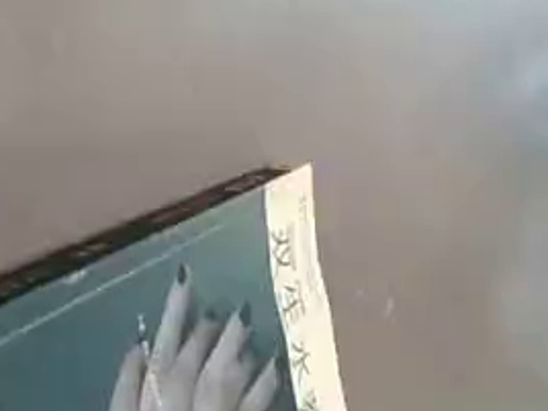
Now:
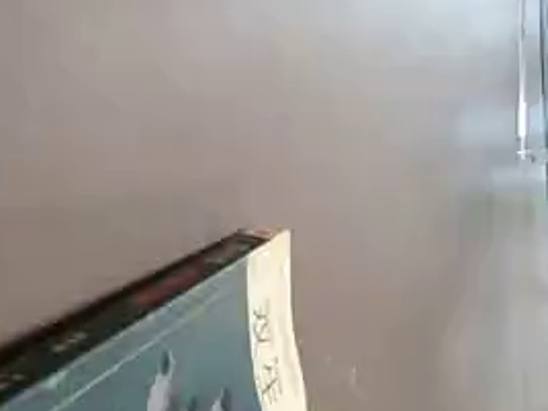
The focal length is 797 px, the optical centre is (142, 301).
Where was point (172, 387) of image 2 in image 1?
[190, 295]
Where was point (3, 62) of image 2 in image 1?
[32, 15]
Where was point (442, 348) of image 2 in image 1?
[493, 288]
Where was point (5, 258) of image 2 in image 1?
[39, 184]
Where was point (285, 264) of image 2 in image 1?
[307, 195]
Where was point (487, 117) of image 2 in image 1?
[546, 59]
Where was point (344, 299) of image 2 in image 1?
[379, 235]
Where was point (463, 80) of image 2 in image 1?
[517, 21]
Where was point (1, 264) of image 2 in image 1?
[35, 189]
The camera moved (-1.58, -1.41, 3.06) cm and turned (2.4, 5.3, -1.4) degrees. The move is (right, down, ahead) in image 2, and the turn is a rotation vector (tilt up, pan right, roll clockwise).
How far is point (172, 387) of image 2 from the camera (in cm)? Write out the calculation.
In image 1: (190, 295)
Lens distortion: small
Without the rotation = (190, 295) rotated by (-2.4, -5.3, 1.4) degrees = (116, 329)
Shift in y = 329 - 387 = -58 px
Pixels from centre = 329 - 301 = 28 px
Depth = (focal length · move down - pixels from centre · move ahead) / shift = (797 · (-1.41) - 28 · 3.06) / (-58) = (-1123.77 - 85.68) / (-58) = -1209.45 / (-58) = 20.9 cm
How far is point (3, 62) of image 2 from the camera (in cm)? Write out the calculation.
In image 1: (32, 15)
Lens distortion: small
Without the rotation = (32, 15) rotated by (-2.4, -5.3, 1.4) degrees = (-36, 44)
Shift in x = -36 - 3 = -39 px
Pixels from centre = -36 - 142 = -178 px
Depth = (focal length · move right - pixels from centre · move ahead) / shift = (797 · (-1.58) - (-178) · 3.06) / (-39) = (-1259.26 - (-544.68)) / (-39) = -714.58 / (-39) = 18.3 cm
